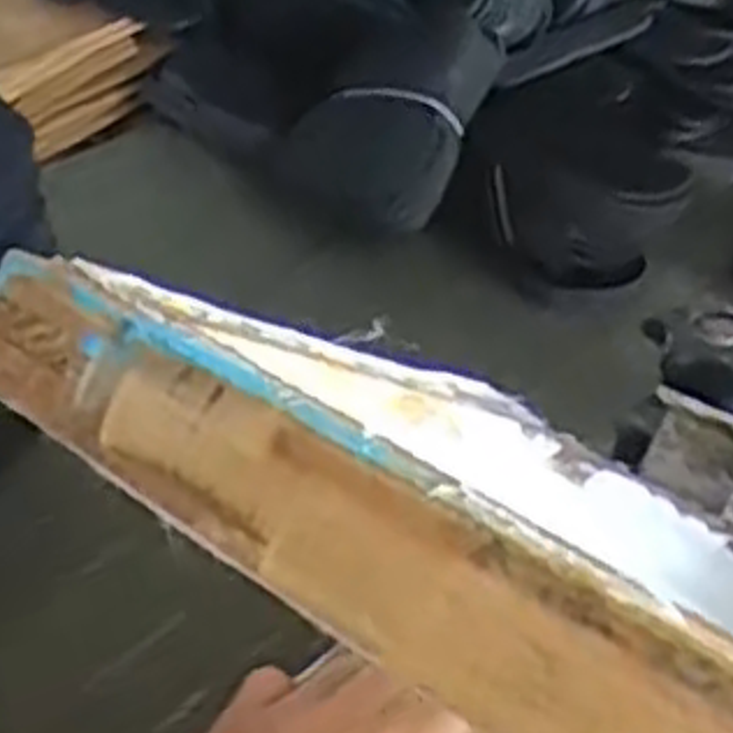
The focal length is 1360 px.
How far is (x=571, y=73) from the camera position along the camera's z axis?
0.866 meters

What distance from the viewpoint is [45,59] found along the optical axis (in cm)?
91.9

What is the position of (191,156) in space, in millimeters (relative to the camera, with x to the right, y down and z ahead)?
(-113, -135, 867)

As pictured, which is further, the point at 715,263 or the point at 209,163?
the point at 209,163

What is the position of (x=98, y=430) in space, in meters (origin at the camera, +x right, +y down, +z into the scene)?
(-0.052, 0.012, 0.264)

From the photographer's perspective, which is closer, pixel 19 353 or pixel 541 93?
pixel 19 353

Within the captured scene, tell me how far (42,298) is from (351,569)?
0.091 metres

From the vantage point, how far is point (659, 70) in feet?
2.980

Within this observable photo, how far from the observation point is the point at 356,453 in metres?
0.238

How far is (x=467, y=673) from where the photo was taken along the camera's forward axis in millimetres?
222

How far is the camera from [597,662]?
21.3cm

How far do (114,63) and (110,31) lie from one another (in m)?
0.029

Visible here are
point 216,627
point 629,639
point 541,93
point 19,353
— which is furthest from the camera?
point 541,93

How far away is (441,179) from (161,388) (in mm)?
525

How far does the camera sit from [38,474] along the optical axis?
611 mm

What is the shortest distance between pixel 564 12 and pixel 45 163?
0.384 m

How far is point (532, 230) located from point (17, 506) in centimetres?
32.3

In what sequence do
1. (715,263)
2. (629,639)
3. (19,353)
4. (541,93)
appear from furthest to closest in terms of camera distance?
(541,93) > (715,263) > (19,353) > (629,639)

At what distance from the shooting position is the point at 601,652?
0.213 metres

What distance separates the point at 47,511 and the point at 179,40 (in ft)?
1.369

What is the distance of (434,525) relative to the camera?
0.227m

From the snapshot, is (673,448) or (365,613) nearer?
(365,613)

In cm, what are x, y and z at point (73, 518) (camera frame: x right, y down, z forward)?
(-12.8, 6.6, 59.2)
